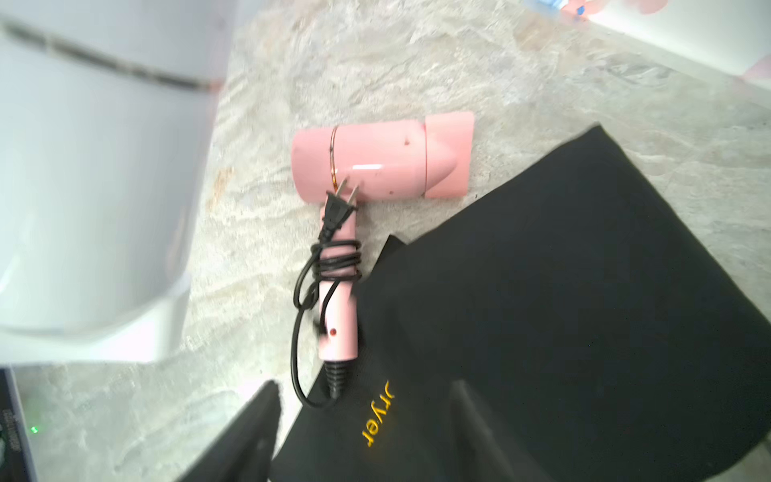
Is the black pouch at (563, 313) sitting left or right of the pink dryer at (368, 163) in the photo? right
moving the gripper 21 centimetres forward: do the fingertips end up past the pink dryer at (368, 163)? Reply YES or NO. YES
The black pouch at (563, 313) won't move. To reach it, does the pink dryer at (368, 163) go up or down in the image? down
